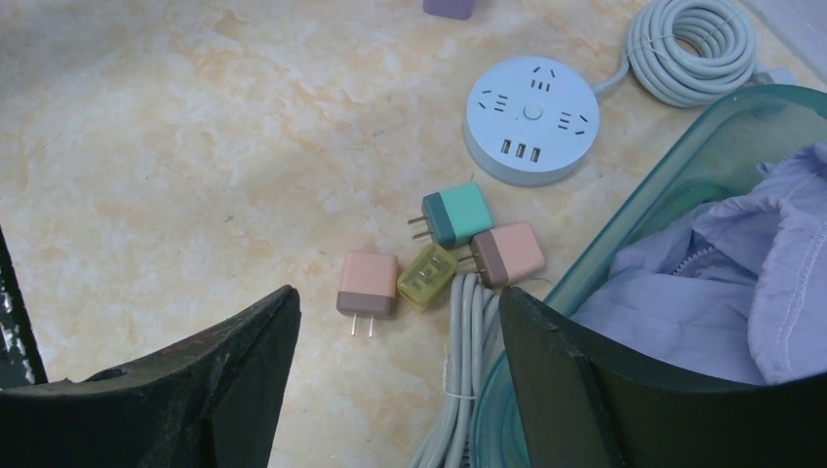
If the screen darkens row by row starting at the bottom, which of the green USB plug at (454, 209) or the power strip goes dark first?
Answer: the green USB plug
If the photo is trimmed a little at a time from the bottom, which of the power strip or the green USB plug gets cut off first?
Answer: the green USB plug
